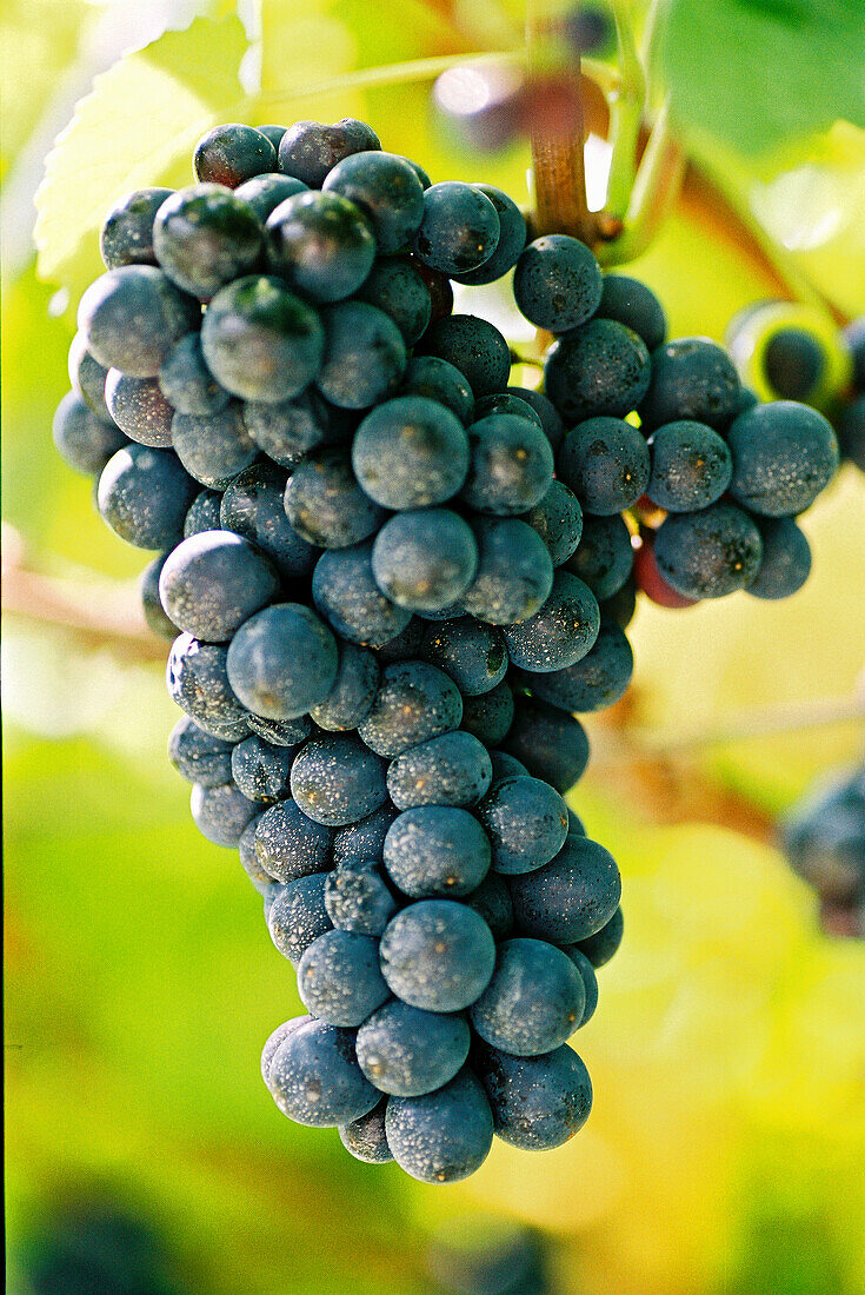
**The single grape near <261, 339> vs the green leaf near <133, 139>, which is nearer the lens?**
the single grape

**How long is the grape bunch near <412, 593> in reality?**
0.138 m

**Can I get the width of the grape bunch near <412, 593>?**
0.085 m

